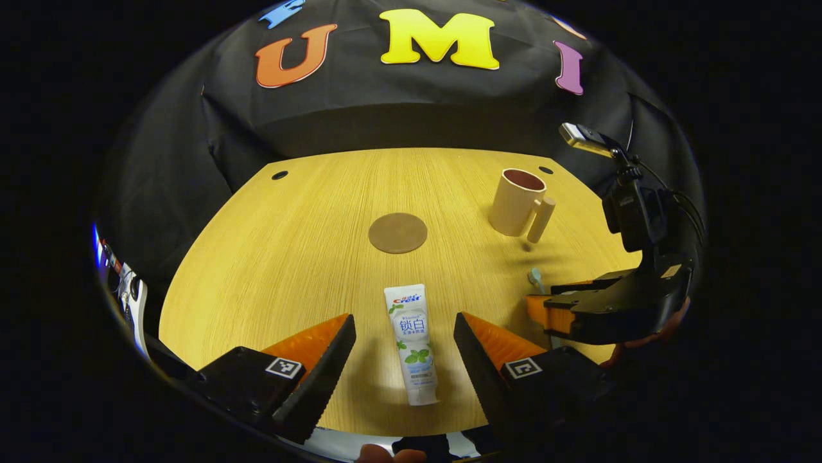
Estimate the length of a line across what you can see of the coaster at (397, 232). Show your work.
Physical size ≈ 8.7 cm
Edge pixels: (368, 233), (427, 233)
Size in the image = 427 − 368 = 59 px
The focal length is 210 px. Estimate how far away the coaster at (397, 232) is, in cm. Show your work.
Depth = focal length × physical size ÷ size in the image = 210 × 8.7 ÷ 59 = 31.0 cm
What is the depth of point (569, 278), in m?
0.23
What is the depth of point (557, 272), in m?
0.24
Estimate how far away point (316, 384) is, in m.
0.06
